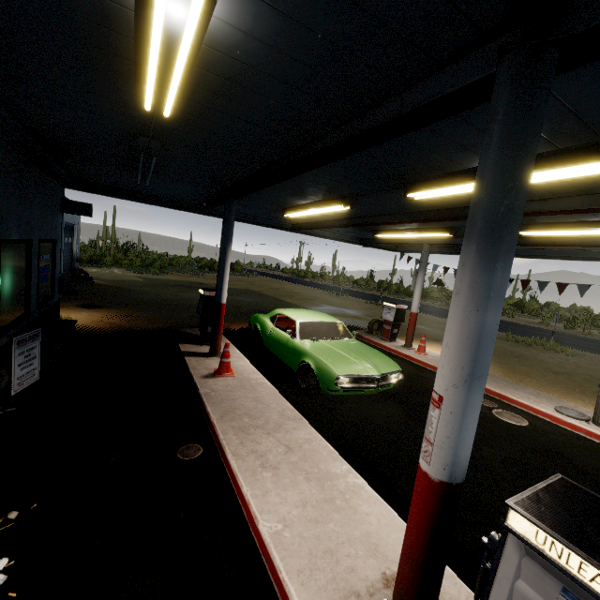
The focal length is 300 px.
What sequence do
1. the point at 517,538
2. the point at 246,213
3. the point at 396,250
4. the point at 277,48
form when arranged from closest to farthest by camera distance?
1. the point at 517,538
2. the point at 277,48
3. the point at 246,213
4. the point at 396,250

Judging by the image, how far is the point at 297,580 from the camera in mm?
2490

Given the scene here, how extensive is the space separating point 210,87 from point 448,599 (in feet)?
16.3

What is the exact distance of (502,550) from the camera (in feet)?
5.16

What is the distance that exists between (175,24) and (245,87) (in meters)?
0.89

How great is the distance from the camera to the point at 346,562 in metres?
2.70

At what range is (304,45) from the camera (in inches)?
83.0

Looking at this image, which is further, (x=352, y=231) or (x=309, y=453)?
(x=352, y=231)

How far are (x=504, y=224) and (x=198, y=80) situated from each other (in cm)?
280

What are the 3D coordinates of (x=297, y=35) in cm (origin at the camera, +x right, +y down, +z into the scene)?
(-2, -179, 202)

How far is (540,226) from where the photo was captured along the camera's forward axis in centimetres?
629

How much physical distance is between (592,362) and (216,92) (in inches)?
680

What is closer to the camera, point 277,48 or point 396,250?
point 277,48

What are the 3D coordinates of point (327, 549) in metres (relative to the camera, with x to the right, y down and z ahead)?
(0.26, 2.33, 2.80)

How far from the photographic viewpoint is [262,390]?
235 inches

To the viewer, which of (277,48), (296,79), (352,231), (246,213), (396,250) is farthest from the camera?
(396,250)

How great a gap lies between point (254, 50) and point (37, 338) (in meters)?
5.65

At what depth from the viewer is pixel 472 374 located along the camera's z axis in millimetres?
1771

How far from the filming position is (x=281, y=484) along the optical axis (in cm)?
354

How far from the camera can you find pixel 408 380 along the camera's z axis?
8.36 metres

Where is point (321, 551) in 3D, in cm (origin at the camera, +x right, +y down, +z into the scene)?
(19, 233, 277)

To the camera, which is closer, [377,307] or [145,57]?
[145,57]

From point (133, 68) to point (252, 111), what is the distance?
1.10 metres
